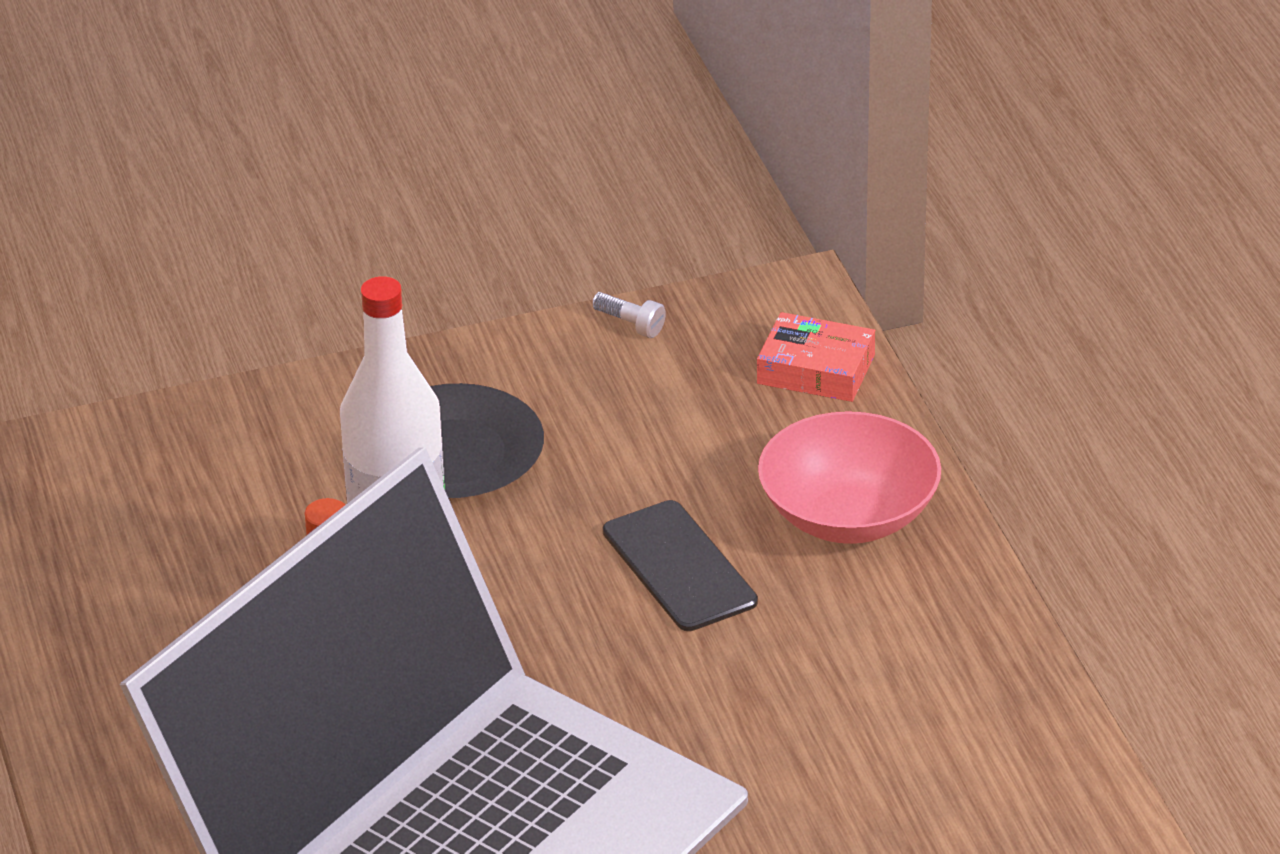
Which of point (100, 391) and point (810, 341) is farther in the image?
point (100, 391)

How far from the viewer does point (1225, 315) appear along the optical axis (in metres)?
4.883

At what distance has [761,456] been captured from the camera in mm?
3472

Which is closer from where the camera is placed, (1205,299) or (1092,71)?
(1205,299)

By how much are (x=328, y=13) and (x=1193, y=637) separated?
60.16 inches

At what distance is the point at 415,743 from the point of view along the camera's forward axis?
3249 millimetres

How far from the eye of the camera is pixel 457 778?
3239 millimetres

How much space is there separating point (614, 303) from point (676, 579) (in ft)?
1.141

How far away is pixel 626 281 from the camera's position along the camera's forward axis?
4.954 metres

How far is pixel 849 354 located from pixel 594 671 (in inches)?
16.36

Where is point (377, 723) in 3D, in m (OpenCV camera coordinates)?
(-0.195, 0.220, 3.222)

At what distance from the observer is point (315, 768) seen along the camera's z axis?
10.431 ft

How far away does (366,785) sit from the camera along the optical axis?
3.214m

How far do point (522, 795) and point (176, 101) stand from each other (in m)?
2.191

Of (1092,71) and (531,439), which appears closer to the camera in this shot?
(531,439)

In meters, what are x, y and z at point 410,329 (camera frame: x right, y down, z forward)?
(-0.259, -0.110, 4.891)

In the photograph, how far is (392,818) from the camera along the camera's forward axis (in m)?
3.206
